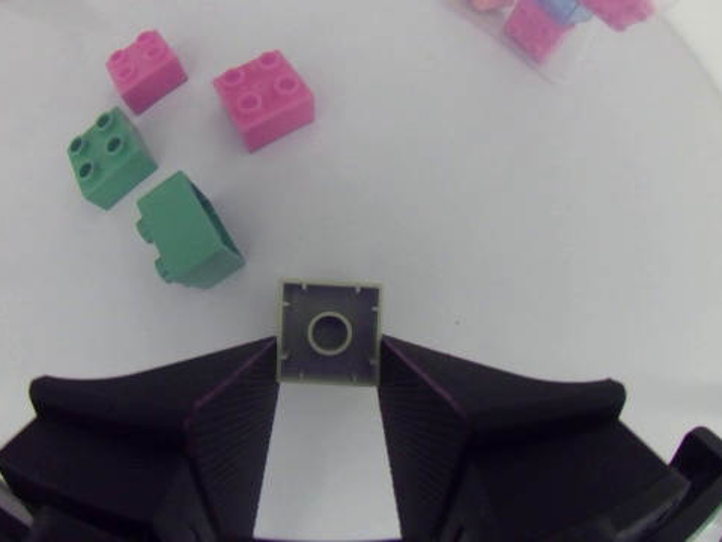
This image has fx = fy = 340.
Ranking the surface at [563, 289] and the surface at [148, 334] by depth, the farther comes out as the surface at [563, 289].
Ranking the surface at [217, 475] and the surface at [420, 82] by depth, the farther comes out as the surface at [420, 82].
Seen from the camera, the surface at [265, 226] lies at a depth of 13 centimetres.
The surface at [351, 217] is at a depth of 13 centimetres.
